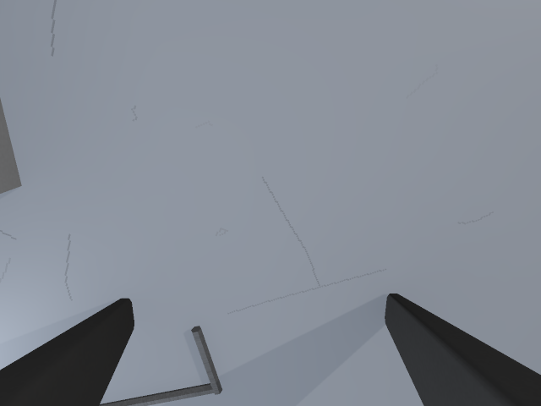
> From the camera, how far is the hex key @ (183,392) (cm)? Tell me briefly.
About 10.8 cm from the camera.
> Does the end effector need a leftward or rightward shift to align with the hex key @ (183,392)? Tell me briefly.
Hmm, left.
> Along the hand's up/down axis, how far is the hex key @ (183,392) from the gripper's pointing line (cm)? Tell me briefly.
3.1 cm down in the wrist view.
